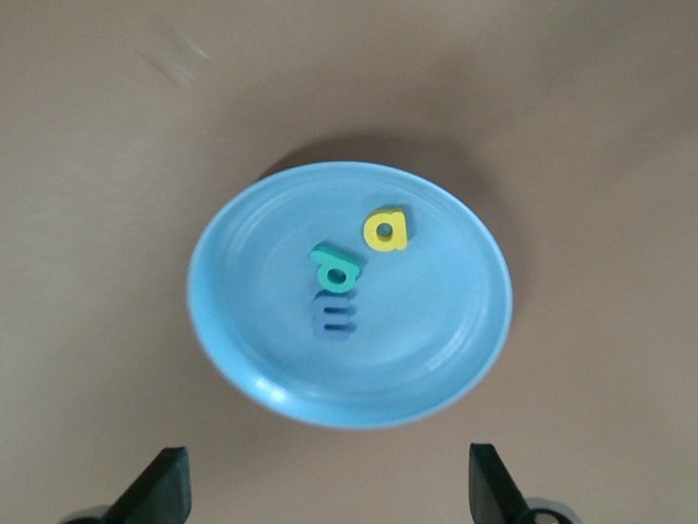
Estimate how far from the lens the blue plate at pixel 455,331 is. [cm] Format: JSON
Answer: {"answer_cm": 31.3}
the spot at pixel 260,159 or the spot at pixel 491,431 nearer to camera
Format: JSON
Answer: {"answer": "spot at pixel 260,159"}
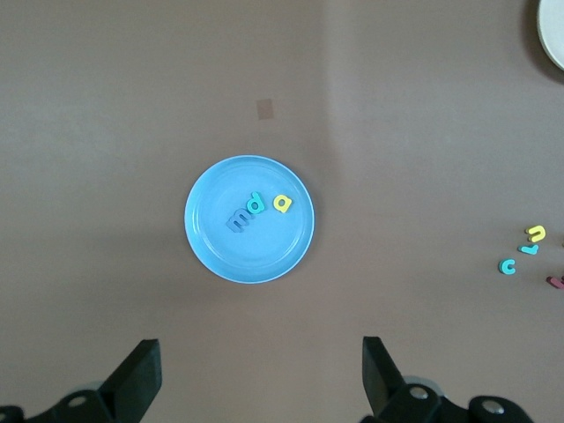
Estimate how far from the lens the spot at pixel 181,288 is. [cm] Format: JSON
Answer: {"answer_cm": 56.1}
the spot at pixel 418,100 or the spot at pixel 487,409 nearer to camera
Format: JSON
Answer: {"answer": "spot at pixel 487,409"}
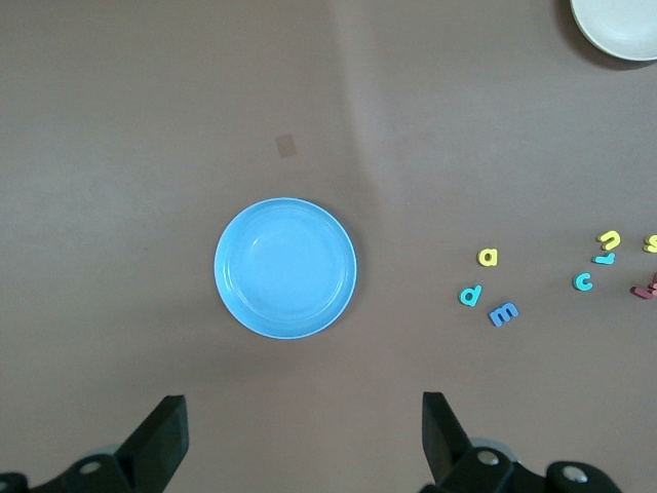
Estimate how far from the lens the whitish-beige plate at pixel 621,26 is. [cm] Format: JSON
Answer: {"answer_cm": 52.9}
